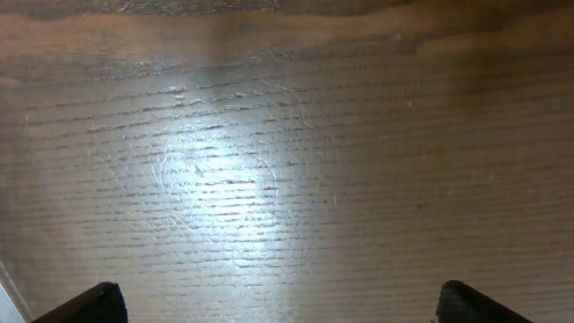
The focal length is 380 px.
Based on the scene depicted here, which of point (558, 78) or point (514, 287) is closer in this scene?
point (558, 78)

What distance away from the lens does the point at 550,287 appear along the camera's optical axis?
176 millimetres

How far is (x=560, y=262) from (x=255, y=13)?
0.17 metres

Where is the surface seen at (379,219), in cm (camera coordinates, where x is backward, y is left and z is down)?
(-15.7, -3.8, 2.4)

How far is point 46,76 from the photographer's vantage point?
129 mm

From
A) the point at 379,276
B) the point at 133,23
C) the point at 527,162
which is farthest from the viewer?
the point at 379,276

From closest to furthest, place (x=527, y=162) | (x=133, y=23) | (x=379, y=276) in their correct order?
(x=133, y=23) → (x=527, y=162) → (x=379, y=276)

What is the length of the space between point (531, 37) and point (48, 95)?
16.4cm

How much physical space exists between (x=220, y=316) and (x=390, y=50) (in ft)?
0.49

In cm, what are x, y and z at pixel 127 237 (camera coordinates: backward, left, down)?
(-16.3, 7.1, 3.4)

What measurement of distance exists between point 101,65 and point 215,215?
0.235 ft

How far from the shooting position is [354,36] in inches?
4.83

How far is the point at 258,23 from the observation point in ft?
0.40

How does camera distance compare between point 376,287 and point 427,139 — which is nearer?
point 427,139

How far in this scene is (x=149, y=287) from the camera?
17.8cm

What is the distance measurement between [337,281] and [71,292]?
0.432ft

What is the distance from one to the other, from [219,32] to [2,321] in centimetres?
17.4

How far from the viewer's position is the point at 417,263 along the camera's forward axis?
16.9cm

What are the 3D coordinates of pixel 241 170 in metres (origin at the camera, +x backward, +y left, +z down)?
(-0.146, 0.018, 0.004)

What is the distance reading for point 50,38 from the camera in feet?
0.40

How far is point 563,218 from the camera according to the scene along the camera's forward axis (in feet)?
0.51

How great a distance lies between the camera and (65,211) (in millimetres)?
156
